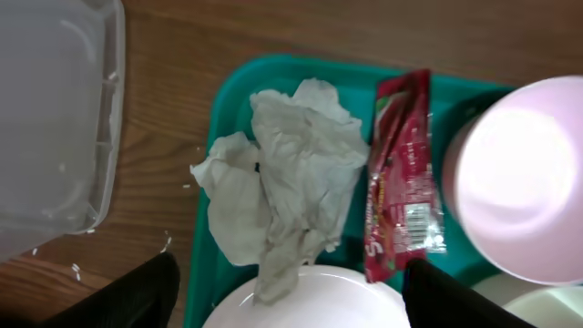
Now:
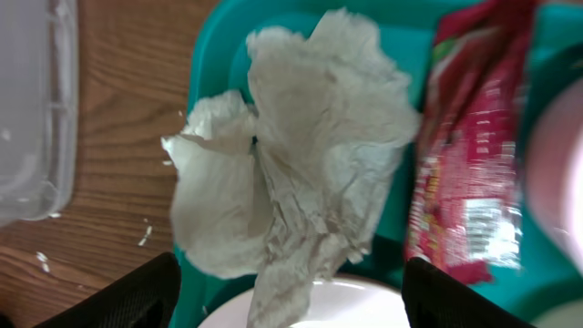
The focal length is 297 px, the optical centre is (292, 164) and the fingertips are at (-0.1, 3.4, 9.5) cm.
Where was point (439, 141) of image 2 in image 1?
[381, 163]
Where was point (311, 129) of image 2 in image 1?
[296, 156]
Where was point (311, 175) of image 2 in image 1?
[298, 186]
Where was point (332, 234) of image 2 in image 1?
[312, 230]
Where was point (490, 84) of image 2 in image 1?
[407, 125]
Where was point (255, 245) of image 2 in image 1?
[259, 237]
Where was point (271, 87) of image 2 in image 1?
[268, 128]
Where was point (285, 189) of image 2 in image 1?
[280, 196]
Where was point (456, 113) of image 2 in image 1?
[389, 144]
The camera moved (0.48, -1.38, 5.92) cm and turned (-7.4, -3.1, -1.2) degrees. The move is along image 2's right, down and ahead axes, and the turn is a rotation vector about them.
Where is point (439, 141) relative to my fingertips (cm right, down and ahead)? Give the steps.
In image 1: (381, 163)
Lens distortion: small
Corrected for the turn = (381, 163) rotated by (7.4, 3.1, 1.2) degrees = (400, 126)
Disparity in x = 400 - 439 = -39 px
Pixels from centre = 400 - 292 = 108 px
Depth = (focal length * move right - pixels from centre * move ahead) / disparity = (297 * 0.48 - 108 * 5.92) / (-39) = (142.56 - 639.36) / (-39) = -496.8 / (-39) = 12.7 cm
Right of the camera = (x - centre x) * depth / focal length = (439 - 292) * 12.7 / 297 = 6.3 cm
Down from the camera = (y - centre y) * depth / focal length = (141 - 164) * 12.7 / 297 = -1.0 cm
Offset = (right, down, depth) - fingertips = (6.3, -1.0, 12.7) - (-0.1, 3.4, 9.5) = (6.4, -4.4, 3.2) cm
If I closed now, would that point be between the fingertips? no
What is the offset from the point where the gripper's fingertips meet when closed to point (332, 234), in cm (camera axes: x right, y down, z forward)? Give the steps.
In image 1: (312, 230)
Lens distortion: small
Corrected for the turn = (312, 230) rotated by (7.4, 3.1, 1.2) degrees = (327, 191)
Disparity in y = 191 - 234 = -43 px
Pixels from centre = 191 - 164 = 27 px
Depth = (focal length * move down - pixels from centre * move ahead) / disparity = (297 * (-1.38) - 27 * 5.92) / (-43) = (-409.86 - 159.84) / (-43) = -569.7 / (-43) = 13.2 cm
Right of the camera = (x - centre x) * depth / focal length = (332 - 292) * 13.2 / 297 = 1.8 cm
Down from the camera = (y - centre y) * depth / focal length = (234 - 164) * 13.2 / 297 = 3.1 cm
Offset = (right, down, depth) - fingertips = (1.8, 3.1, 13.2) - (-0.1, 3.4, 9.5) = (1.9, -0.3, 3.7) cm
If I closed now, would that point be between the fingertips? no
